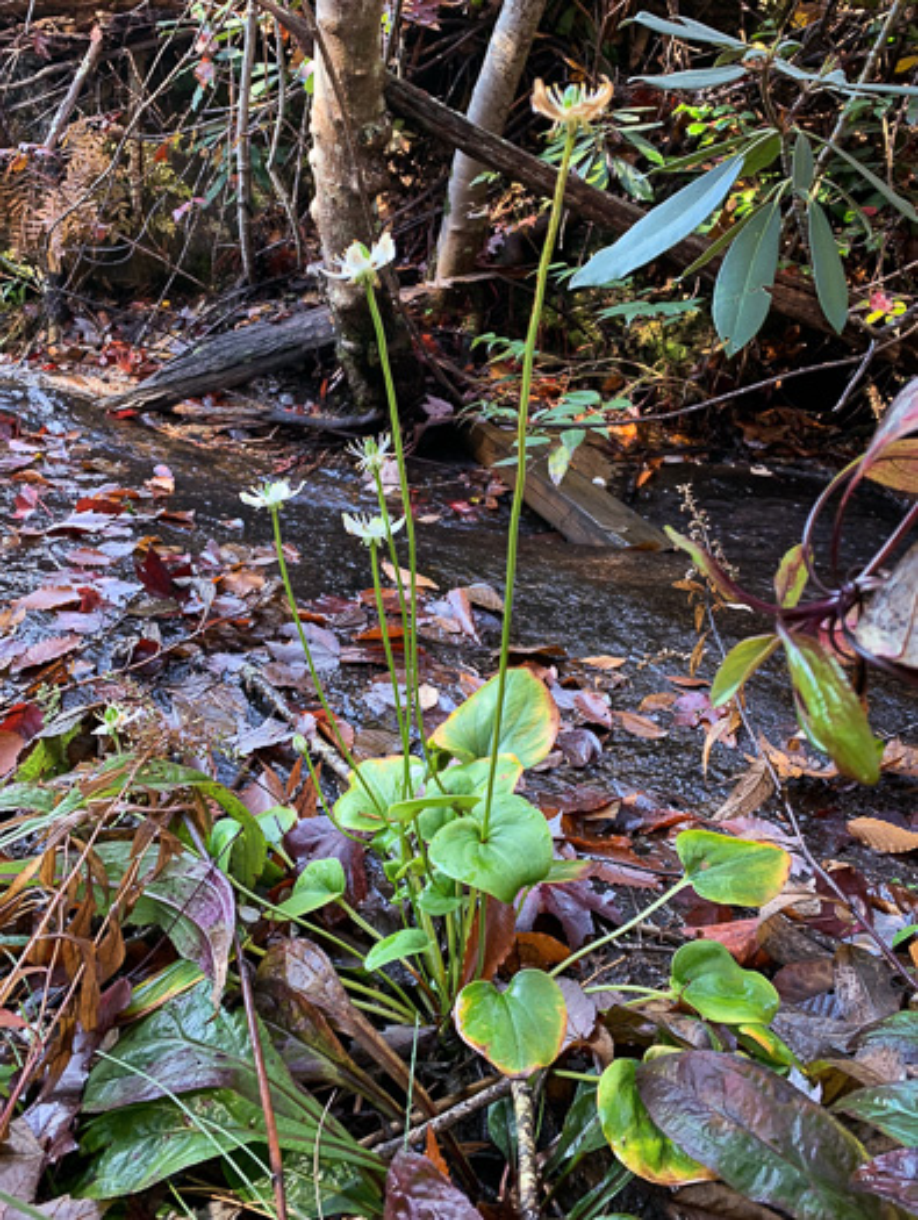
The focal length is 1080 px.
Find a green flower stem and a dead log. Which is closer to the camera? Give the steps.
Green flower stem: pixel (524, 424), depth ~ 42.4 cm
Dead log: pixel (231, 361), depth ~ 215.8 cm
Compare the depths: 42.4 < 215.8
Answer: green flower stem
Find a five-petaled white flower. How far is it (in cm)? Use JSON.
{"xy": [570, 103], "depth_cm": 38.5}
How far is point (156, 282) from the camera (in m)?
2.83
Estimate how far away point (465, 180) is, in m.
2.27
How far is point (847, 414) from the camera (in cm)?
248.4
